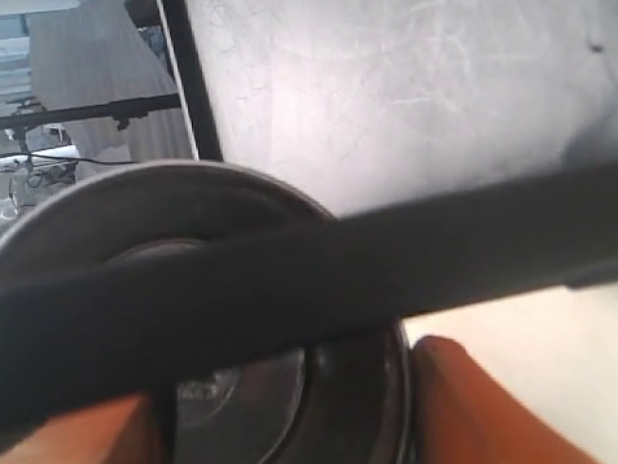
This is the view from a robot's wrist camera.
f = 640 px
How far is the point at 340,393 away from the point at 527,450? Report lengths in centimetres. about 4.7 cm
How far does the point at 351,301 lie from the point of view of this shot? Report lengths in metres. about 0.065 m
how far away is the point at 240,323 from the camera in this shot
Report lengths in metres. about 0.063 m
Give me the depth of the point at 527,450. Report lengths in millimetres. about 82 mm
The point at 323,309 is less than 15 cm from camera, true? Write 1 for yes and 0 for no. 1
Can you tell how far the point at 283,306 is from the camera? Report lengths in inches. about 2.5 in
